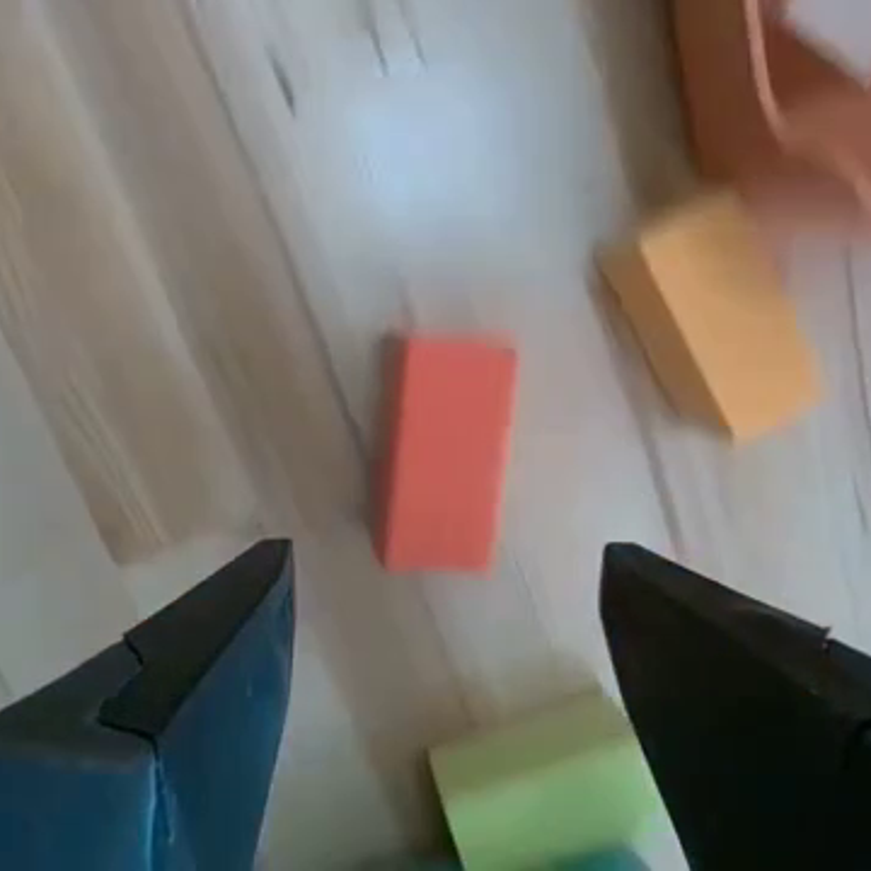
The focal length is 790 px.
> Please identify which of the red block at x=443, y=453 and the yellow-green block at x=552, y=787 is closest to the gripper fingertips. Tell me briefly.
Go with the red block.
> To point the jaws dead-on at the orange block at x=712, y=315, how much should they move horizontally and vertically in the tool frame? Tell me briefly.
I'd say 0.073 metres right and 0.015 metres up.
